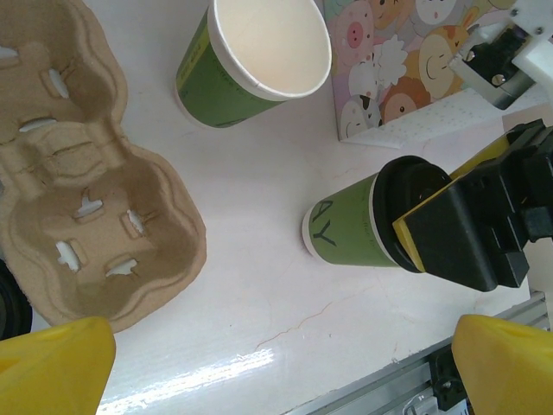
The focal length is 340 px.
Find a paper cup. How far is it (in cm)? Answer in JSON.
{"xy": [257, 55], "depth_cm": 27.9}
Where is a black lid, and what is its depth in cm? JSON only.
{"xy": [15, 311], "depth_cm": 18.7}
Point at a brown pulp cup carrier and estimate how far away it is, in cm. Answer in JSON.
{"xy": [102, 231], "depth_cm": 23.6}
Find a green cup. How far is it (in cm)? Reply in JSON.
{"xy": [346, 229], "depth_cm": 26.8}
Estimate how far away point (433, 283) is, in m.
0.46
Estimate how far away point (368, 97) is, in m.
0.35
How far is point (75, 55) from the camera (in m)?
0.21
